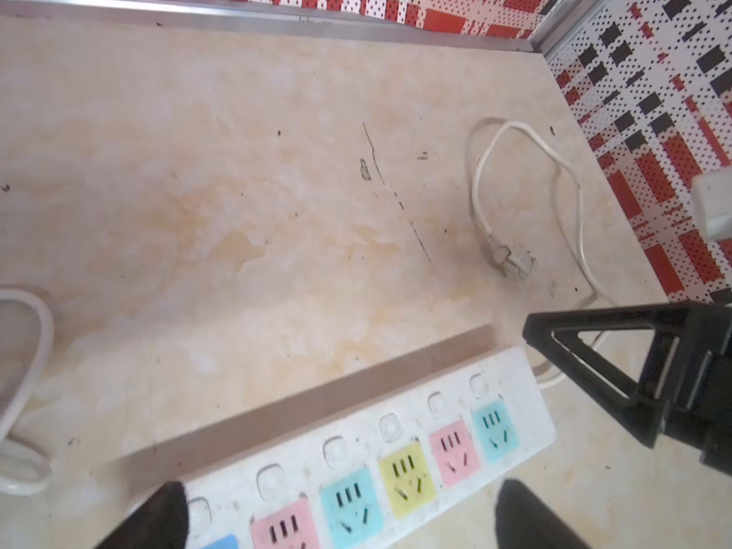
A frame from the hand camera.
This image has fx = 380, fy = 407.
the blue socket block at (350, 499) width (real) (m):
0.033
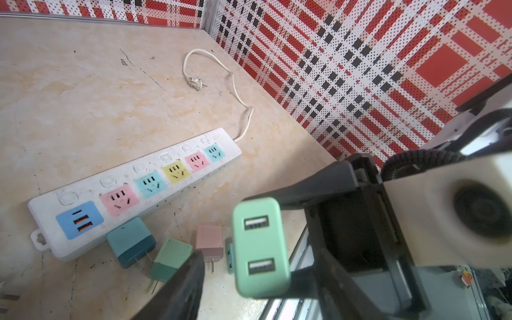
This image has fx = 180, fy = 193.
the teal plug at (262, 266) width (real) (m):
0.026
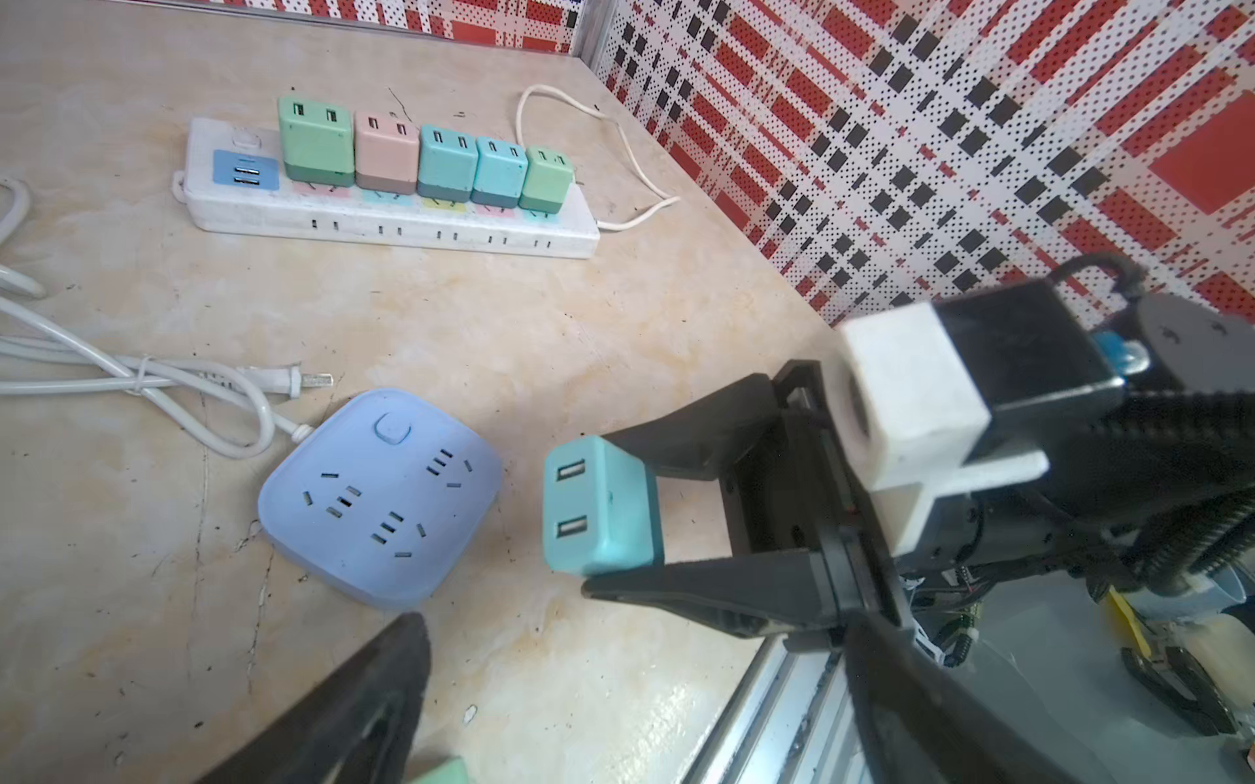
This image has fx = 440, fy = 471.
the pale blue rounded socket block at (603, 521) width (real) (m):
0.041
